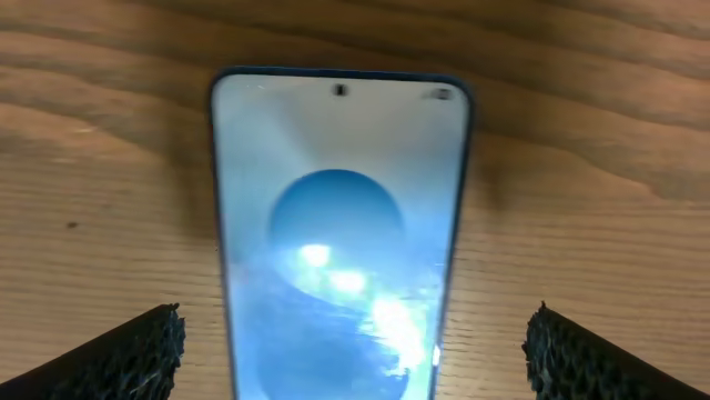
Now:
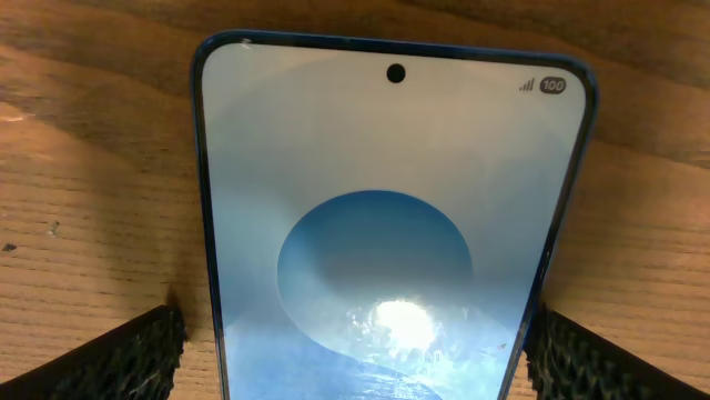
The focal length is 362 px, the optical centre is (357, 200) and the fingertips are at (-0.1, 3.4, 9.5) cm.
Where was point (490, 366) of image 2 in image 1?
[428, 303]
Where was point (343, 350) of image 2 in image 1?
[318, 295]
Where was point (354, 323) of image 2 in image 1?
[324, 273]
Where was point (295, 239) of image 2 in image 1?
[280, 206]
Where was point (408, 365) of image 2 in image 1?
[367, 305]
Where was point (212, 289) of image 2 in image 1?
[220, 249]
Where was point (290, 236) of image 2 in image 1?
[276, 204]
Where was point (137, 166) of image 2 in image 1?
[171, 161]
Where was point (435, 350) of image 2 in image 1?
[385, 292]
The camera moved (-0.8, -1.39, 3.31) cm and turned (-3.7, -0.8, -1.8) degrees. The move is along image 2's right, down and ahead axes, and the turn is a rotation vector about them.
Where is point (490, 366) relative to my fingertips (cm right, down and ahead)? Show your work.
Same point in image 1: (428, 303)
Lens distortion: small
With the camera's turn undone = (428, 303) rotated by (3.7, 0.8, 1.8) degrees = (429, 281)
Shift in y = 281 - 366 = -85 px
Pixels from centre = 281 - 200 = 81 px
Depth = (focal length * move down - pixels from centre * move ahead) / shift = (362 * (-1.39) - 81 * 3.31) / (-85) = (-503.18 - 268.11) / (-85) = -771.29 / (-85) = 9.1 cm
Right of the camera = (x - centre x) * depth / focal length = (490 - 357) * 9.1 / 362 = 3.3 cm
Down from the camera = (y - centre y) * depth / focal length = (366 - 200) * 9.1 / 362 = 4.2 cm
From the fingertips = (right, down, depth) - fingertips = (3.3, 4.2, 9.1) - (-0.1, 3.4, 9.5) = (3.4, 0.8, -0.4) cm
Is that point where the fingertips would close? maybe
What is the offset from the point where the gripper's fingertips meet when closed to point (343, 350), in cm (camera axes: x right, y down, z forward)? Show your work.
Same point in image 1: (318, 295)
Lens distortion: small
With the camera's turn undone = (318, 295) rotated by (3.7, 0.8, 1.8) degrees = (321, 269)
Shift in y = 269 - 350 = -81 px
Pixels from centre = 269 - 200 = 69 px
Depth = (focal length * move down - pixels from centre * move ahead) / shift = (362 * (-1.39) - 69 * 3.31) / (-81) = (-503.18 - 228.39) / (-81) = -731.57 / (-81) = 9.0 cm
Right of the camera = (x - centre x) * depth / focal length = (343 - 357) * 9.0 / 362 = -0.3 cm
Down from the camera = (y - centre y) * depth / focal length = (350 - 200) * 9.0 / 362 = 3.7 cm
From the fingertips = (right, down, depth) - fingertips = (-0.3, 3.7, 9.0) - (-0.1, 3.4, 9.5) = (-0.2, 0.3, -0.5) cm
Is that point where the fingertips would close? yes
